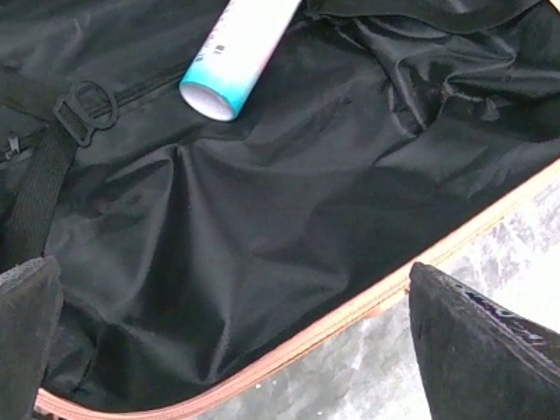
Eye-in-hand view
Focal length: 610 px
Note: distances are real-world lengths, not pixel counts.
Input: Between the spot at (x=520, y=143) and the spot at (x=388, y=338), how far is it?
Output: 15.7 centimetres
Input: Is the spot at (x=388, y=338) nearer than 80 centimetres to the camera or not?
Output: yep
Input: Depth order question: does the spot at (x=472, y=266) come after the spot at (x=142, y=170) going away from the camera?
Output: yep
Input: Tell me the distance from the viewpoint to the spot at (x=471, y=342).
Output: 10.8 centimetres
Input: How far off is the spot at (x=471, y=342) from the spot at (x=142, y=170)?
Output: 31.2 centimetres
